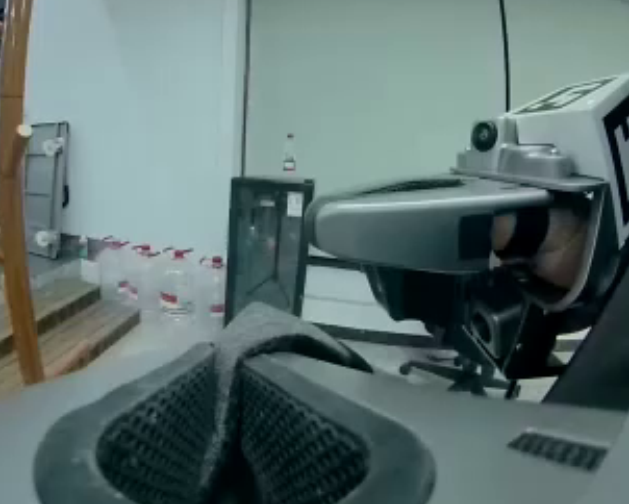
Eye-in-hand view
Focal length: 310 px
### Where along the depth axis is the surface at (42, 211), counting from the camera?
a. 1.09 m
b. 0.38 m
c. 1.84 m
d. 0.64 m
c. 1.84 m

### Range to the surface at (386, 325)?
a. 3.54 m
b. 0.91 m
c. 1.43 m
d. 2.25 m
d. 2.25 m

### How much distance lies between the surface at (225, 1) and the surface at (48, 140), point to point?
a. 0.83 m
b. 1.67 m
b. 1.67 m

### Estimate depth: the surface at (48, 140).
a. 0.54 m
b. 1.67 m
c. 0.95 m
b. 1.67 m

